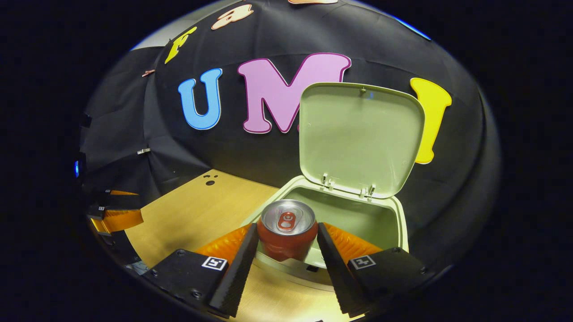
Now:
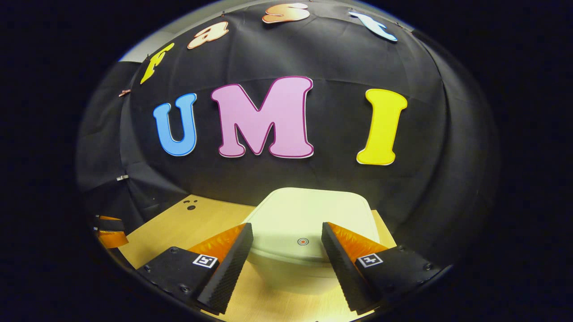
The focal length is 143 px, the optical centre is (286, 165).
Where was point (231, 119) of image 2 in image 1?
[258, 93]
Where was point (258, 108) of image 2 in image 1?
[288, 83]
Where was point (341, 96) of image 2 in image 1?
[382, 79]
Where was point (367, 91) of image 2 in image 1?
[411, 79]
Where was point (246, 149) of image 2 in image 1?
[272, 126]
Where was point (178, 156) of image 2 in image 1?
[201, 130]
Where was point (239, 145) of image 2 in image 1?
[265, 120]
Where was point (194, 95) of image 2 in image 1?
[220, 70]
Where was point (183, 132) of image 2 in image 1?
[207, 106]
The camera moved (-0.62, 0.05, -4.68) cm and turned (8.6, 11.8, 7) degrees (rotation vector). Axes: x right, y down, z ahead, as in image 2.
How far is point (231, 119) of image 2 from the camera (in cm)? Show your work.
In image 1: (258, 93)
Lens distortion: too large to triangulate
Depth by eye ~ 44.3 cm
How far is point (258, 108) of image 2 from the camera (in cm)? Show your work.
In image 1: (288, 83)
Lens distortion: too large to triangulate
Depth by eye ~ 41.4 cm
